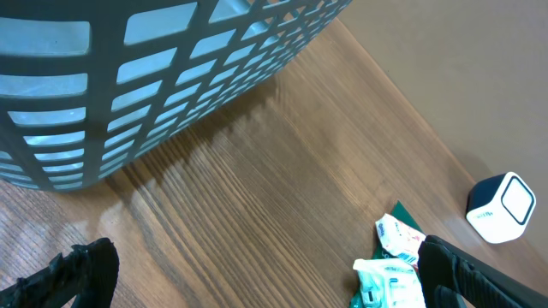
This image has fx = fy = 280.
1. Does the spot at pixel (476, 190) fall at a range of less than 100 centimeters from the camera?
yes
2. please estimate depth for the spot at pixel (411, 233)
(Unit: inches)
15 inches
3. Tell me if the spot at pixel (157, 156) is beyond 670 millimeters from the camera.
no
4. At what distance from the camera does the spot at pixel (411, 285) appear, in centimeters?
35 centimeters
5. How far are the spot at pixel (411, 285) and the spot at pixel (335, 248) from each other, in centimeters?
10 centimeters
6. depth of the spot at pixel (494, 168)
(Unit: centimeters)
63 centimeters
